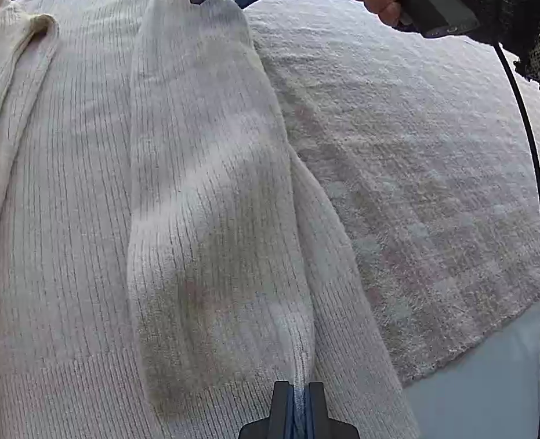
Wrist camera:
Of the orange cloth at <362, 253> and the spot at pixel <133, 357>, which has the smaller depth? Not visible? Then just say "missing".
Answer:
missing
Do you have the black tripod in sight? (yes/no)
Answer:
No.
Which of the spot at pixel <313, 278> and the spot at pixel <161, 297> is the camera farther from?
Answer:
The spot at pixel <313, 278>.
Please report the distance between the lens and the pink plaid cloth at <451, 184>. Round it. Not visible? Then just say "missing".
Answer:
9 inches.
Between the spot at pixel <118, 312> and the spot at pixel <61, 143>, what's the distance? Round it.
Answer:
4 inches.
what is distance of the cream ribbed sweater at <68, 254> to the camera
Round it. Not visible? Then just say "missing".
Answer:
6 inches.
